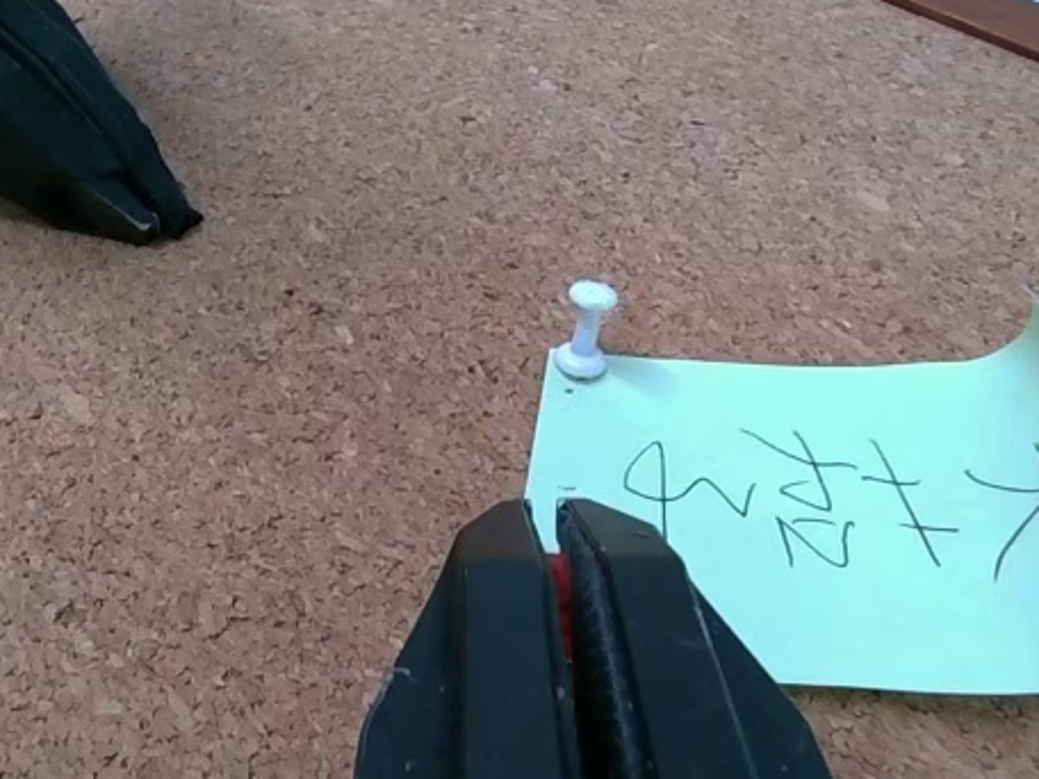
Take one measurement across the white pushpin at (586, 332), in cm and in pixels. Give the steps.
Physical size: about 1.4 cm
Edge pixels: (578, 380), (596, 281)
Apparent size = sqrt((596 - 578)^2 + (380 - 281)^2) = 101 px
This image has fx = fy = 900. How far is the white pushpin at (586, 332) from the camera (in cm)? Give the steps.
Distance = focal length * physical size / apparent size = 900 * 1.4 / 101 = 12.5 cm
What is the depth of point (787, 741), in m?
0.065
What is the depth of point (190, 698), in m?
0.103
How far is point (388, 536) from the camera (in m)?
0.116
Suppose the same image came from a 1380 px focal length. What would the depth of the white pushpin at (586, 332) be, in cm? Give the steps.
Distance = focal length * physical size / apparent size = 1380 * 1.4 / 101 = 19.1 cm
